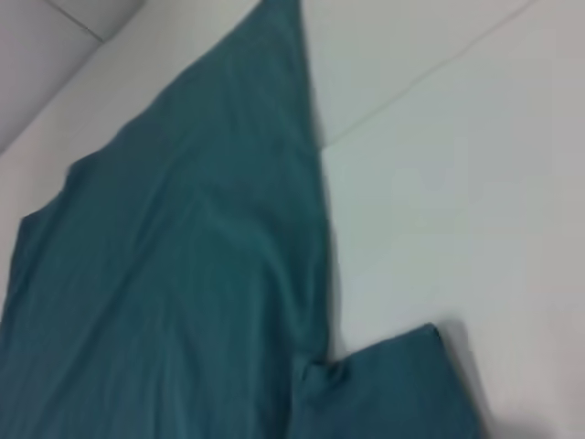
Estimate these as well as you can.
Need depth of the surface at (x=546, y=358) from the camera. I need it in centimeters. 22.7 centimeters or so.
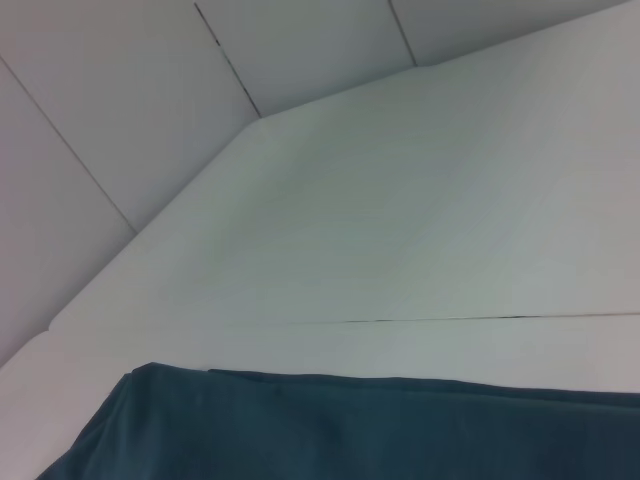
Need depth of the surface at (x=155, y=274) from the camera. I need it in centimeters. 82.0 centimeters or so.
